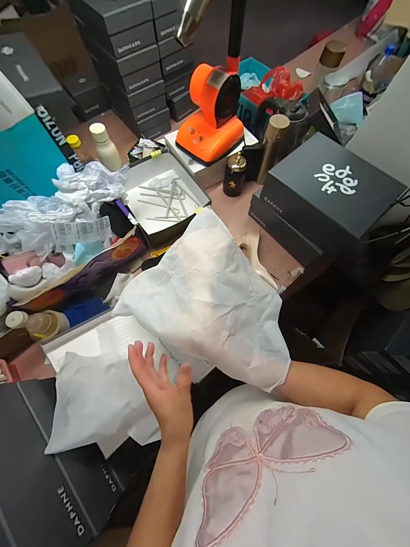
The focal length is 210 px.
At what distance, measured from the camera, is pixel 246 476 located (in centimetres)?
23.4

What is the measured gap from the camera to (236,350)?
14.05 inches

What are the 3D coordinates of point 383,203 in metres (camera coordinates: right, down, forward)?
(0.476, -0.188, 0.554)

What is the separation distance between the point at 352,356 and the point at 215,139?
1041 millimetres

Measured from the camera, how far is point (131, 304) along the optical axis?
0.375 metres

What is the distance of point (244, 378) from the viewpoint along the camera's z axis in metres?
0.370

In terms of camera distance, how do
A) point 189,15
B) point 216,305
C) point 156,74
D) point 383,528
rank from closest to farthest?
point 383,528 → point 216,305 → point 189,15 → point 156,74

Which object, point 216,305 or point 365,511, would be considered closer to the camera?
point 365,511

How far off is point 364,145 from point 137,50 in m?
0.801

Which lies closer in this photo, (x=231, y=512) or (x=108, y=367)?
(x=231, y=512)

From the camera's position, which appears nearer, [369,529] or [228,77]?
[369,529]

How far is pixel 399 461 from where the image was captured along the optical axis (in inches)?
7.40

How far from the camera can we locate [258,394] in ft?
1.290

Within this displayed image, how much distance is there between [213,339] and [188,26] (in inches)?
25.76

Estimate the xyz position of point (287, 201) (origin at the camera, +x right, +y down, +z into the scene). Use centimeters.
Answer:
(24.8, -21.6, 62.2)

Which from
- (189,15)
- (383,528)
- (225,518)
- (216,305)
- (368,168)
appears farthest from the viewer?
(368,168)

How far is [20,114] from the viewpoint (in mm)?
495

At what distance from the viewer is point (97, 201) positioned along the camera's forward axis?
63.9cm

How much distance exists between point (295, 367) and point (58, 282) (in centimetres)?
62.0

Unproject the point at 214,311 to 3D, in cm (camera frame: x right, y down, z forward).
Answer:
(1.8, 6.8, 37.6)

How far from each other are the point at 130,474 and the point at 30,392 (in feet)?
0.967

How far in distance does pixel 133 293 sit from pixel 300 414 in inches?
12.64

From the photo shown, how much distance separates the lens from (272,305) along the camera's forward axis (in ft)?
1.468
